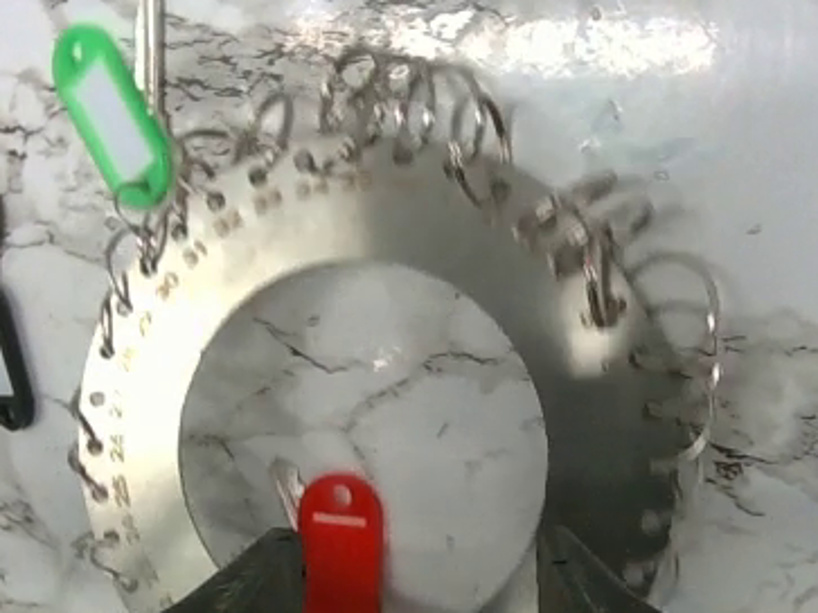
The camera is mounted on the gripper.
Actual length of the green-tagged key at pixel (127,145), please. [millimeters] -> Roughly 50 mm.
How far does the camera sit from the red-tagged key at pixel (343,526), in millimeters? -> Roughly 227 mm.
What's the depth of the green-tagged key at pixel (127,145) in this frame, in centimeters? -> Roughly 22.4 cm.
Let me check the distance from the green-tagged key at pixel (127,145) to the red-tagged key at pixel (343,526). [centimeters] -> Roughly 11.2 cm.
